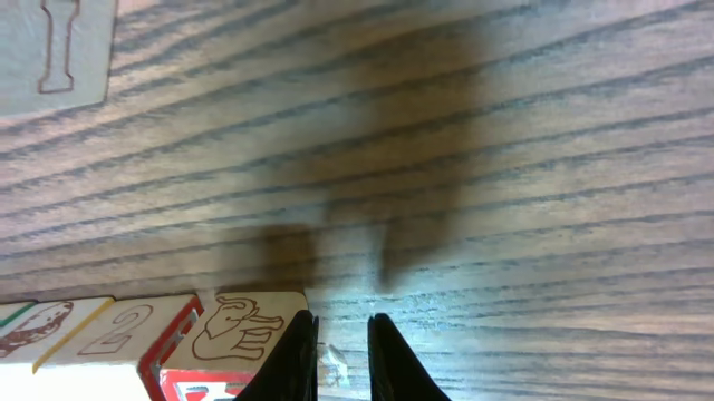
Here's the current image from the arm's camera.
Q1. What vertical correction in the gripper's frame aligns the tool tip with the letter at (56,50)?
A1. Up: 0.068 m.

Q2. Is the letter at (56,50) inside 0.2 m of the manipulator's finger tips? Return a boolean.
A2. True

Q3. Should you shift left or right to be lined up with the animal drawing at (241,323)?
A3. Left.

